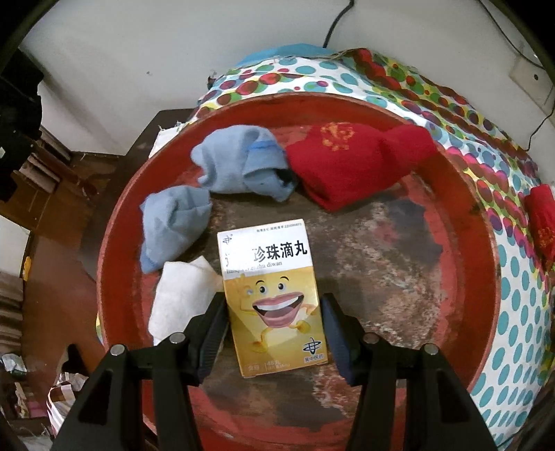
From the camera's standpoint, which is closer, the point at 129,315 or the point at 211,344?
the point at 211,344

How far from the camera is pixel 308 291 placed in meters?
0.112

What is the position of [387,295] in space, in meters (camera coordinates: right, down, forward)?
(0.085, 0.042, 0.138)

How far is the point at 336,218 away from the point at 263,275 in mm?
82

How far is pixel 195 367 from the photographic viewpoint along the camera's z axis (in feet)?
0.211

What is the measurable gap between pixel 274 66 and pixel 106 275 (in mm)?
298

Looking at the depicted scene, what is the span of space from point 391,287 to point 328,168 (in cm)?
9.9

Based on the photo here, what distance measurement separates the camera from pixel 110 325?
126 mm

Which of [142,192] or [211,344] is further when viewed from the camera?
[142,192]

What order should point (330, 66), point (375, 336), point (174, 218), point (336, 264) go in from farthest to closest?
1. point (330, 66)
2. point (336, 264)
3. point (174, 218)
4. point (375, 336)

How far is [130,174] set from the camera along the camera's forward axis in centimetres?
42.4

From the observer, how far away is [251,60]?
233mm

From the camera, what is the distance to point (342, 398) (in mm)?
118

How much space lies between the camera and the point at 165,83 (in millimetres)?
390

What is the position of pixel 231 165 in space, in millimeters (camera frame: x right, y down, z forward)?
(-29, -51, 138)

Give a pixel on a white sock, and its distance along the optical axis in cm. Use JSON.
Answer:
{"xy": [180, 298], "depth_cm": 11.6}

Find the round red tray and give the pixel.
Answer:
[485, 277]

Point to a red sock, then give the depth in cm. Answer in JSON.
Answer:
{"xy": [353, 163], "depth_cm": 12.4}

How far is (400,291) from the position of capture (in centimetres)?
13.7

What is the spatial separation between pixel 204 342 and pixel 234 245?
0.057 m
